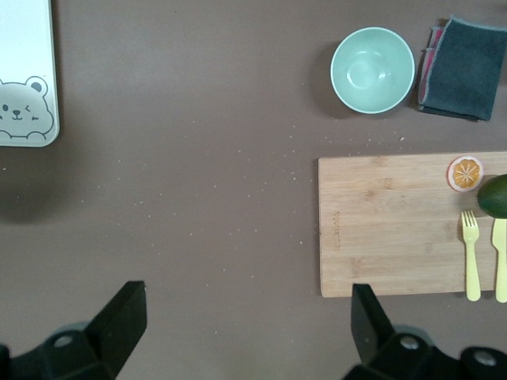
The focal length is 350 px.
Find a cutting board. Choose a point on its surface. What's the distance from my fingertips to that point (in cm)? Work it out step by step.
Where the fingertips would meet: at (252, 291), depth ≈ 16.4 cm
Cutting board: at (390, 227), depth ≈ 57.3 cm
Forward = object depth - fingertip depth = 57.3 - 16.4 = 40.9 cm
Right of the fingertips ≈ 20.1 cm
Down from the fingertips ≈ 4.4 cm
Straight-line distance = √(forward² + right² + down²) = √(40.9² + 20.1² + 4.4²) = 45.8 cm
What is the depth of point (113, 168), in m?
0.58
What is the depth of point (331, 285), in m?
0.59
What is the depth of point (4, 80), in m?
0.55
